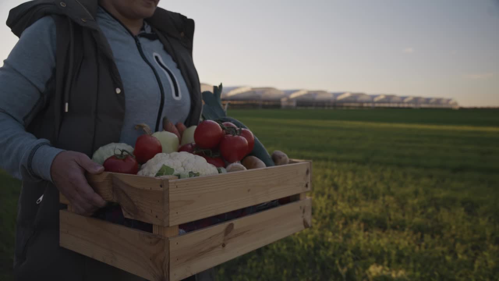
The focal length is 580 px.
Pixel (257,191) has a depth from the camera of 4ft.
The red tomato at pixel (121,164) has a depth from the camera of 4ft.
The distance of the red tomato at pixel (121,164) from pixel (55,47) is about 1ft.
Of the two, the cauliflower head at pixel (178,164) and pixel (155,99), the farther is pixel (155,99).
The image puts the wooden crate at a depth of 3ft.
